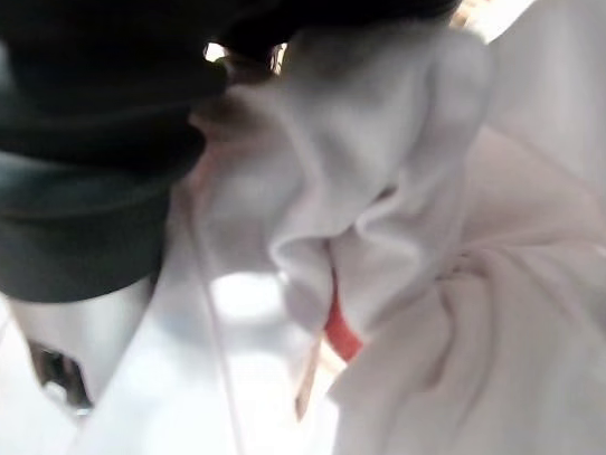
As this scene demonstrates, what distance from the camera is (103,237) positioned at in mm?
64

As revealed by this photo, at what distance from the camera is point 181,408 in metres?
0.077

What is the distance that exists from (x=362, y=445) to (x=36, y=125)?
0.091 metres

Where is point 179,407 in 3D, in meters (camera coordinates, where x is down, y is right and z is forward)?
(0.041, -0.028, 0.077)

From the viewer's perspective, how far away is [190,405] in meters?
0.077

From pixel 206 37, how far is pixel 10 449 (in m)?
0.175

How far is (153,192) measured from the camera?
0.205 ft

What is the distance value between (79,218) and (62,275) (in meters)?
0.014

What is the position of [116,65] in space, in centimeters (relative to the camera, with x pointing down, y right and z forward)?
(-2.3, -2.6, 5.0)

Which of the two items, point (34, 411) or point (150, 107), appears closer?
point (150, 107)

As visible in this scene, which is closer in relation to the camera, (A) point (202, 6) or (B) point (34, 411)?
(A) point (202, 6)

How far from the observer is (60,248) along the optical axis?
0.204 ft

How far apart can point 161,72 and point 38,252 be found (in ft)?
0.129

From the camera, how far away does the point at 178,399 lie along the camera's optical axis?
0.251ft

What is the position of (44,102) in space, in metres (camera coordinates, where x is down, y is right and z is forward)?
(-0.017, -0.035, 0.046)

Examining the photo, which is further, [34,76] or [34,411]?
[34,411]

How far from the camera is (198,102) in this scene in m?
0.063

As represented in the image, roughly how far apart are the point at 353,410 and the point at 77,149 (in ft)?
0.264

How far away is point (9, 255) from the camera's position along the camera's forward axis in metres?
0.061

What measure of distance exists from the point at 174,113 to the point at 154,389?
0.194 feet

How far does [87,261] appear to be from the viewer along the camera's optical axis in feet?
0.210
